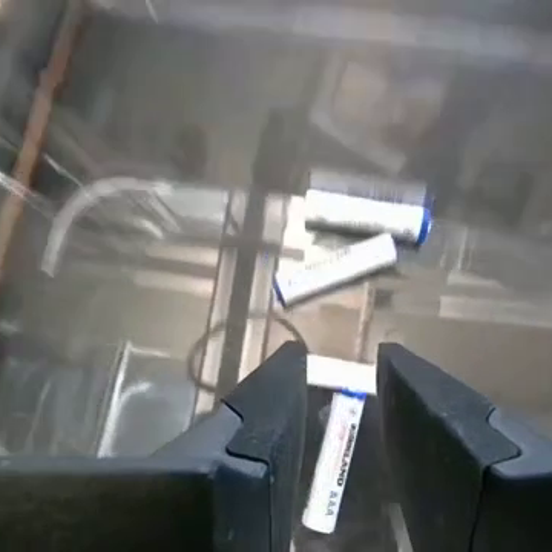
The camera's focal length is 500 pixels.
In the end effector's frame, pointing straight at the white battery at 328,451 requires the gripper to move down.
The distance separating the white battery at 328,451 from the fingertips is 6.9 cm.
